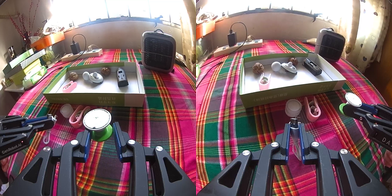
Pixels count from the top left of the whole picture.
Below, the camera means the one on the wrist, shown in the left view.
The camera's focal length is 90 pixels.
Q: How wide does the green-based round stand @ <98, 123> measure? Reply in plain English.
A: The estimated width of the green-based round stand @ <98, 123> is 1.1 inches.
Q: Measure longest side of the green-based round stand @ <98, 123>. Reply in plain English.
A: Taking its longest dimension, the green-based round stand @ <98, 123> measures about 1.7 inches.
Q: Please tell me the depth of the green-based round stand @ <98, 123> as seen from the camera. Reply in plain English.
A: In camera coordinates, the green-based round stand @ <98, 123> has a depth of 4.0 inches.
